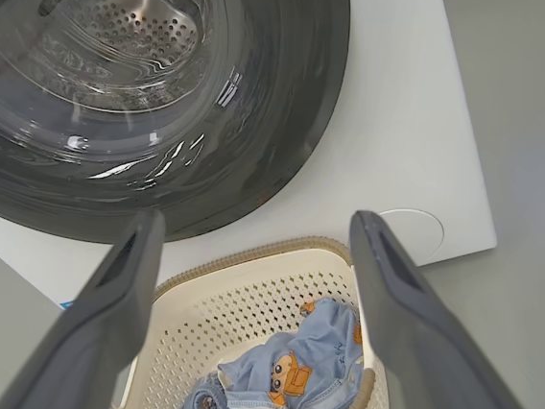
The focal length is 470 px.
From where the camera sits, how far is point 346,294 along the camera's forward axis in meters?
0.55

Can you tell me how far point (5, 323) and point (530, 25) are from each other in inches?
43.13

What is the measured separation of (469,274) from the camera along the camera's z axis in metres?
0.57

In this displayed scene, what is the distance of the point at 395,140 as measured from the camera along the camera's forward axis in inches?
17.74

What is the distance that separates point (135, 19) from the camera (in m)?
0.42

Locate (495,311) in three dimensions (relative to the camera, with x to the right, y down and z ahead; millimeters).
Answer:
(231, 110, 528)

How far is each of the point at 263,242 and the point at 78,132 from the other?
0.24 meters

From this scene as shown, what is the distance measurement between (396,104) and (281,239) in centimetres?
20.7

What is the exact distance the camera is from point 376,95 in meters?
0.41

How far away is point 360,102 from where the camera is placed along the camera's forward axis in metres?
0.42

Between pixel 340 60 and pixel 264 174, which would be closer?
pixel 340 60

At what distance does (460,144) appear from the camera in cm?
45.2

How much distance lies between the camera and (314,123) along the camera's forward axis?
0.38m

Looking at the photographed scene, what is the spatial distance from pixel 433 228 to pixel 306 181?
15.4 cm

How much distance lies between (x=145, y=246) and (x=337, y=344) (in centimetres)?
46.7

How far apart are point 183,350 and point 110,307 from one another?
0.56 m

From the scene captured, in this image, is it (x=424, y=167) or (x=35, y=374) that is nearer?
(x=35, y=374)

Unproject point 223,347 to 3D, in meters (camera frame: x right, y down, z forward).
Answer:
(-0.066, 0.182, 0.633)

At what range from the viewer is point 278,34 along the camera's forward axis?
0.34 meters

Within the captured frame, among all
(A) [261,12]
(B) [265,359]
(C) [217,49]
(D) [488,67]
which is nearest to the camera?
(A) [261,12]

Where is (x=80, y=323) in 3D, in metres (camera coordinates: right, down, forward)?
(-0.029, 0.018, 0.072)

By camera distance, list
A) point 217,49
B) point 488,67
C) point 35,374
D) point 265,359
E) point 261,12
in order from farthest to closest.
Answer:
point 488,67 → point 265,359 → point 217,49 → point 261,12 → point 35,374

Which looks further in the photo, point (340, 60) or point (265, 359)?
point (265, 359)
